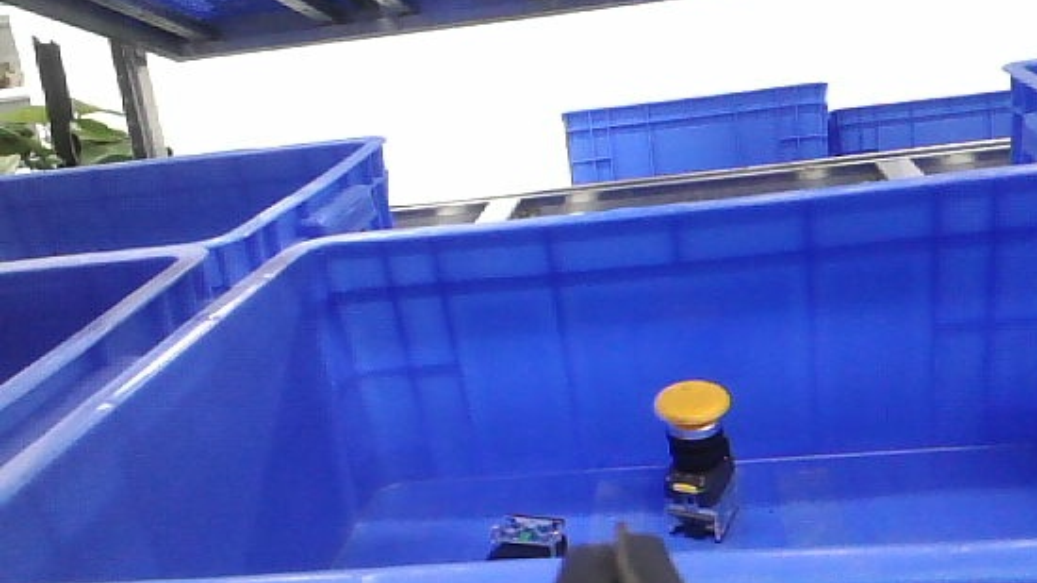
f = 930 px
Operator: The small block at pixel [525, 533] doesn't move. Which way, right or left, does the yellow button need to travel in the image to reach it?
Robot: left
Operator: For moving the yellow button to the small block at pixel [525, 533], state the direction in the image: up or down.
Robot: down
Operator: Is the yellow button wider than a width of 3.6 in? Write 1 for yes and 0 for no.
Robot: 0
